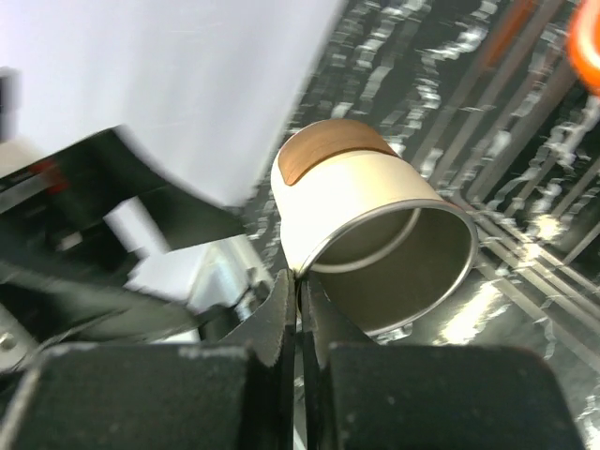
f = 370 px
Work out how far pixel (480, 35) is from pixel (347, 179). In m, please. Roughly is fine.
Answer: 0.36
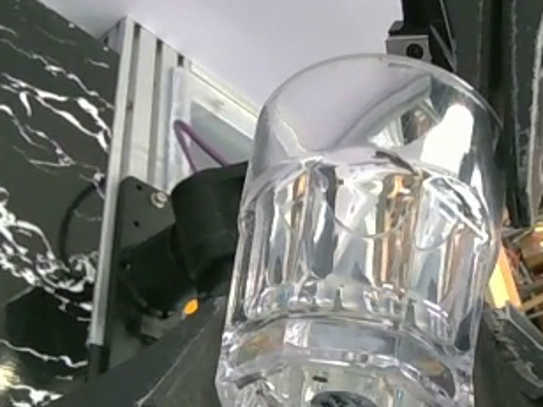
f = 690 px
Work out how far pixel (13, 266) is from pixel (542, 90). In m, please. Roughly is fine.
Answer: 0.44
